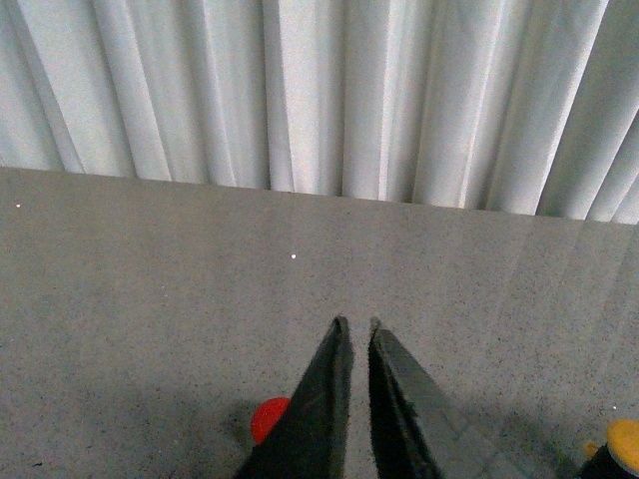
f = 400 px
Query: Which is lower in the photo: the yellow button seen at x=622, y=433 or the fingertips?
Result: the yellow button seen at x=622, y=433
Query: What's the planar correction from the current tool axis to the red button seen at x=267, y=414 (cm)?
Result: 4.4 cm to the left, 16.2 cm down
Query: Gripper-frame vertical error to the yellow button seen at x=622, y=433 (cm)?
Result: 17.2 cm down
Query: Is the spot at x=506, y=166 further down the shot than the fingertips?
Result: no
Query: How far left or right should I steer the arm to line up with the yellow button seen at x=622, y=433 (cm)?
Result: 19.4 cm to the right
